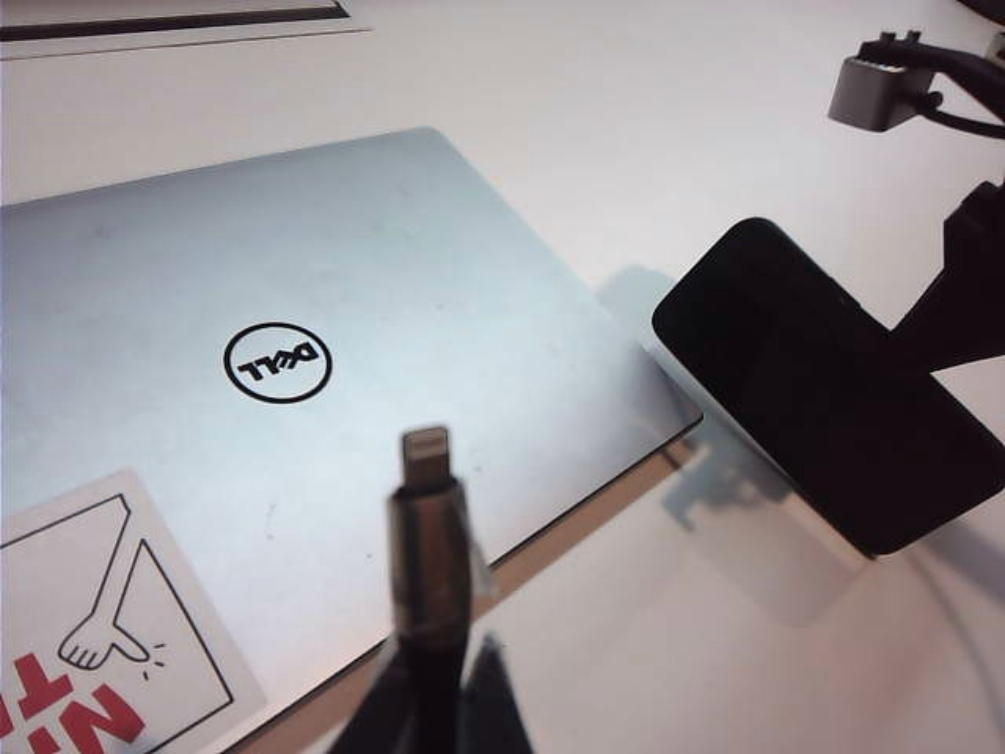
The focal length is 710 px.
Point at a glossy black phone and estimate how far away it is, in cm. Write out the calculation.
Position in the image: (823, 384)
Opposite edges: (696, 264), (950, 519)
Size in the image = √((950 - 696)² + (519 - 264)²) = 360 px
Real size ≈ 15.9 cm
Distance = focal length · real size / size in the image = 710 · 15.9 / 360 = 31.4 cm
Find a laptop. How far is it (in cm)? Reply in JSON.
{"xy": [237, 393], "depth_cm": 26.8}
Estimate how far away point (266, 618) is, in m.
0.22
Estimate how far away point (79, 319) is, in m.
0.27
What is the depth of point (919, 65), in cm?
26.6
